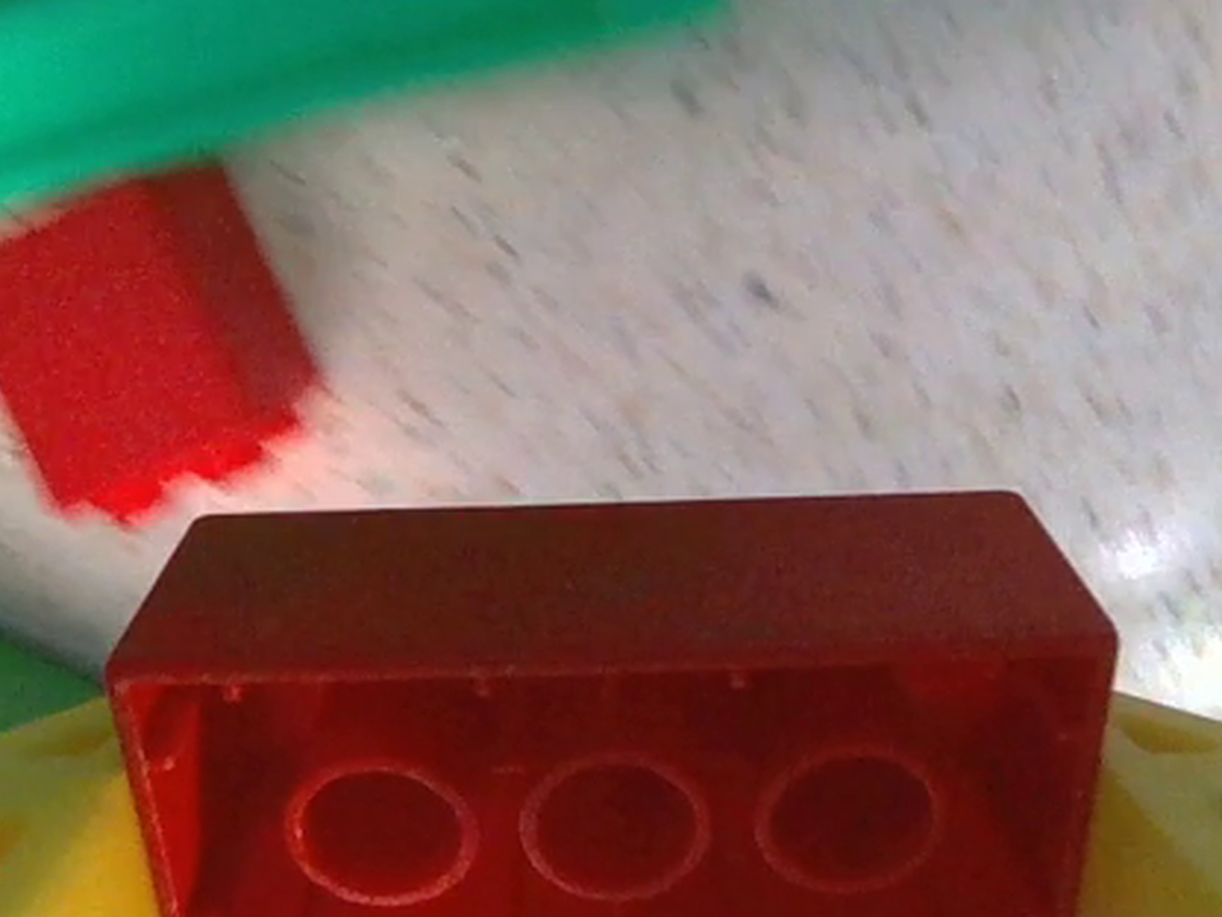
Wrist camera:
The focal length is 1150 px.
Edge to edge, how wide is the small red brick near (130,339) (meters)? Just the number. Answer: 0.041
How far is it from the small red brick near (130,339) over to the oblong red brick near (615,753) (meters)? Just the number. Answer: 0.102
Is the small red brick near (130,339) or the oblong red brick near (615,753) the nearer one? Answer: oblong red brick
